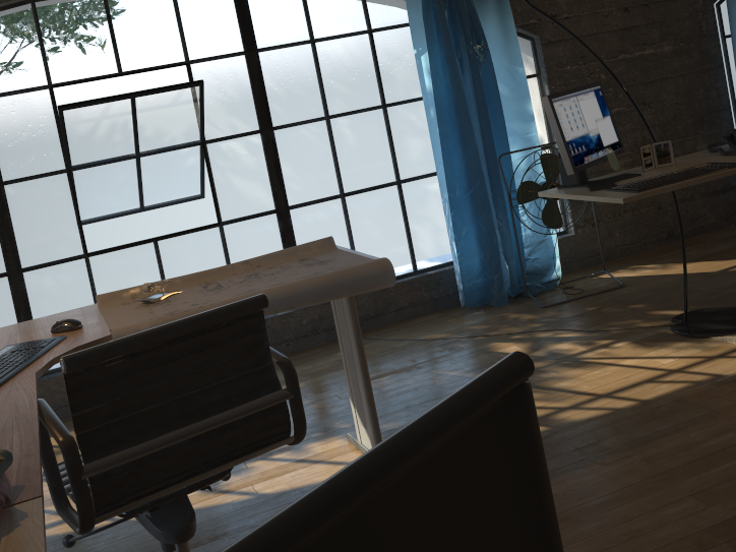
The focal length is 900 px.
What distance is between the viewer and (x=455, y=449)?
79 centimetres

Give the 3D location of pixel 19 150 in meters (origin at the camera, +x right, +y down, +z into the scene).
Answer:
(-7.13, -2.53, 17.94)

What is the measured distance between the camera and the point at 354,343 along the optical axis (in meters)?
3.12

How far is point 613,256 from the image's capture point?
5412 millimetres

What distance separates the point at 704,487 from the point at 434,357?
1721 mm

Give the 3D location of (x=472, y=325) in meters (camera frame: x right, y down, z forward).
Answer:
(0.52, 0.24, 4.64)

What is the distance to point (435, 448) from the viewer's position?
0.77 metres

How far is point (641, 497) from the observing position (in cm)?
268

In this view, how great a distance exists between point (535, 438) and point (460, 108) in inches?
156

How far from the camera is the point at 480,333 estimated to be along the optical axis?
4.48 m

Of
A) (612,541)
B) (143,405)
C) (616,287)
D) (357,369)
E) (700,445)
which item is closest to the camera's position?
(143,405)

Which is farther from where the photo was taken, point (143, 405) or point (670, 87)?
point (670, 87)

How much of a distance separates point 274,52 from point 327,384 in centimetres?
1370

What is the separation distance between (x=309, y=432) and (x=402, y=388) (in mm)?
493

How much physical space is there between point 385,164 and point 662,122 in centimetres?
1022

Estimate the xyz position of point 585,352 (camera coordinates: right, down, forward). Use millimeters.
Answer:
(922, 316, 3947)

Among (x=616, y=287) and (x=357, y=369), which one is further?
(x=616, y=287)

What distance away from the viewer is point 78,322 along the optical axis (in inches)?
107

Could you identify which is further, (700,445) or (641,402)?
(641,402)

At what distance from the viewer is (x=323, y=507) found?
0.65 meters

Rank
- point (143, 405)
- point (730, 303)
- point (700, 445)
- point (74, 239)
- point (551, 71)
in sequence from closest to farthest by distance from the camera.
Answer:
point (143, 405)
point (700, 445)
point (730, 303)
point (551, 71)
point (74, 239)

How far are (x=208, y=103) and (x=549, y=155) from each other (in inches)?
528

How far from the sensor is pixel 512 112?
16.1 feet
